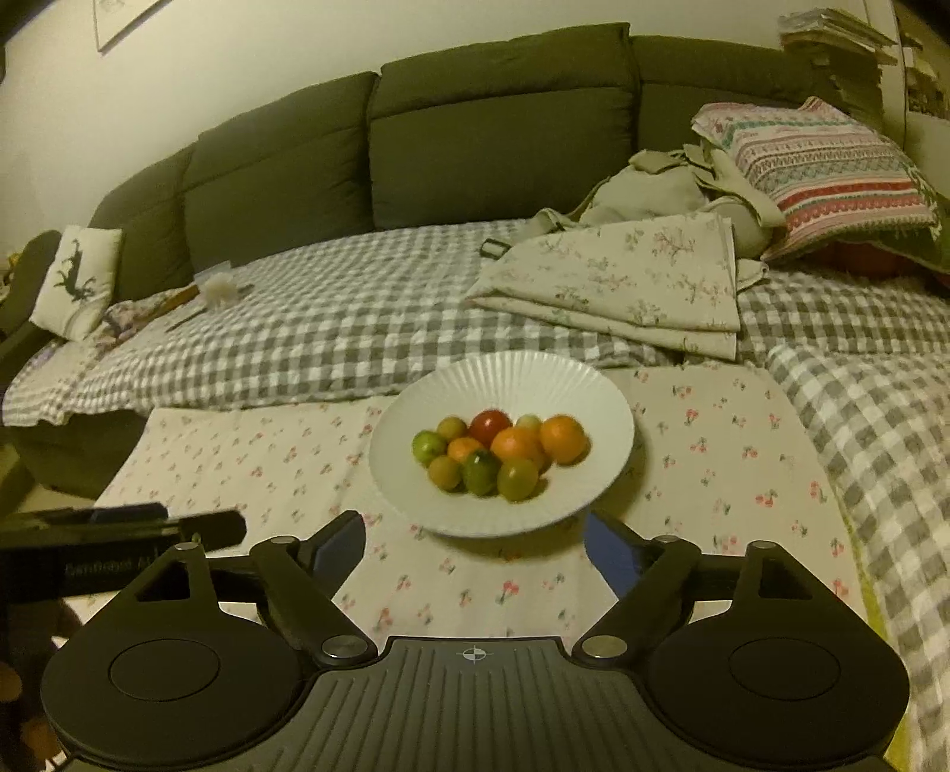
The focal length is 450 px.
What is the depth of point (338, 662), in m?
0.054
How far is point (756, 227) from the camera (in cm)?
44.5
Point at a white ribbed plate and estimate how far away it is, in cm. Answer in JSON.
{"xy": [512, 382], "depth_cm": 41.8}
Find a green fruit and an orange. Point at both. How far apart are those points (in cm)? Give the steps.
Green fruit: at (480, 470), depth ≈ 32.1 cm
Orange: at (565, 440), depth ≈ 32.4 cm
Offset in the image plane ≈ 6.7 cm
Depth offset = 32.4 − 32.1 = 0.3 cm
Distance = √(offset in the image plane² + depth offset²) = √(6.7² + 0.3²) = 6.7 cm
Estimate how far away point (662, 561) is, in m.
0.080
